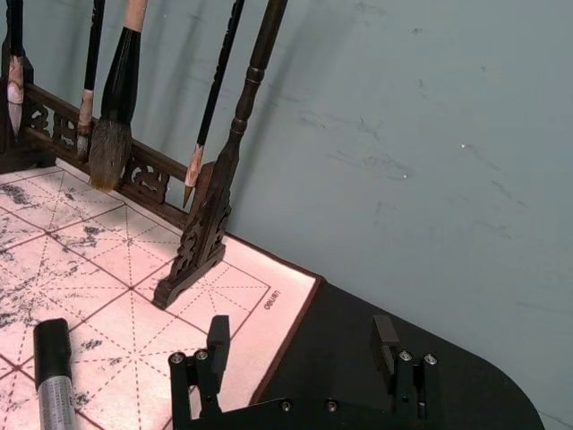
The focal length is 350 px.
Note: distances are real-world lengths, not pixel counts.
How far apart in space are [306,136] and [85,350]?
282 mm

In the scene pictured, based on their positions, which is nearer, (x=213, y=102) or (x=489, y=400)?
(x=213, y=102)

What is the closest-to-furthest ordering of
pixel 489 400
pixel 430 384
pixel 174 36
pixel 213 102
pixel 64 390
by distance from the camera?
pixel 430 384 → pixel 64 390 → pixel 213 102 → pixel 489 400 → pixel 174 36

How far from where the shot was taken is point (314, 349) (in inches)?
12.47

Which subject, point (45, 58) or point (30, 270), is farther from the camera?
point (45, 58)

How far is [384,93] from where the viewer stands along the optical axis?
1.153ft

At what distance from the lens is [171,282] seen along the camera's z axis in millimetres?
302

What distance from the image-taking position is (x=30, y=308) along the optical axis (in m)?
0.259

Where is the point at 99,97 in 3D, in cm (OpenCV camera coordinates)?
(-23.2, -14.7, 43.1)

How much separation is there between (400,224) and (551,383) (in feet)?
0.797

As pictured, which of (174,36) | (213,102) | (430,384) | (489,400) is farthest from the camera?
(174,36)

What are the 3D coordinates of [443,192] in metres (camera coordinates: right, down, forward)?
(0.161, -0.025, 0.360)

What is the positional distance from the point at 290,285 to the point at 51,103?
305 mm

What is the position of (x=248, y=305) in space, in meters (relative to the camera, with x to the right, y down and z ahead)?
(-0.038, 0.087, 0.341)

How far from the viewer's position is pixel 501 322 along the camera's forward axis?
38.0 cm

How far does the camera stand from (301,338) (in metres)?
0.324

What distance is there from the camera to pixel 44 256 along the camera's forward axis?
0.304m

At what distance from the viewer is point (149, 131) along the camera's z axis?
0.437 metres

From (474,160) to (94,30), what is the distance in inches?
14.23

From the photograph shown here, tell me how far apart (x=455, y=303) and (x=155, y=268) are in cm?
32.2

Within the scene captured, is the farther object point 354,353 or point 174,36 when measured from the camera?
point 174,36

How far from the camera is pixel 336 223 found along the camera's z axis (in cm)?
40.2

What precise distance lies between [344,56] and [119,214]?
0.296m
